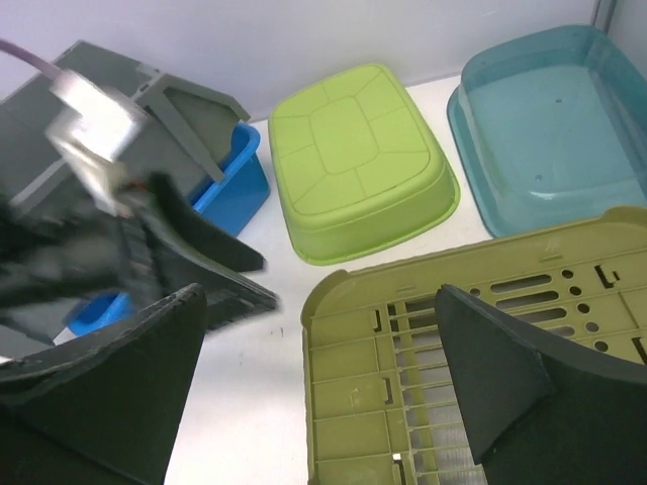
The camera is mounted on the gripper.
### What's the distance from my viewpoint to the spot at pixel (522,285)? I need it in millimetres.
Close to 339 mm.

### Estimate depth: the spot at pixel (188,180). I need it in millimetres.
The spot at pixel (188,180) sits about 542 mm away.

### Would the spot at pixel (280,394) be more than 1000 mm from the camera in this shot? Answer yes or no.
no

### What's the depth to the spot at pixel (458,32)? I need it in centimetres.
About 66.6 cm from the camera.

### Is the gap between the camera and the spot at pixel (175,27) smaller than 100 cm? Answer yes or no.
yes

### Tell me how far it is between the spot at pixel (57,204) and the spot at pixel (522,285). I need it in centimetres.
I'd say 48.6 cm.

